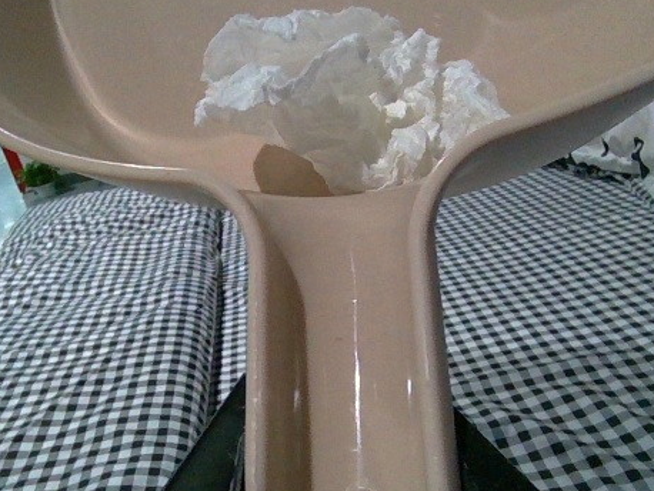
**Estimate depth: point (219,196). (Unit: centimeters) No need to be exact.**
~9 cm

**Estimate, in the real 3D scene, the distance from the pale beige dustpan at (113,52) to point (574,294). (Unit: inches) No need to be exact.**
~27 in

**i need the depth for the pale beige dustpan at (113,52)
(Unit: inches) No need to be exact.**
~8 in

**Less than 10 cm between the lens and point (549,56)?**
no

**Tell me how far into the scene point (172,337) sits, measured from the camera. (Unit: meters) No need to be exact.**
~0.70 m

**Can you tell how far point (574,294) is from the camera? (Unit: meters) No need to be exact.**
~0.75 m

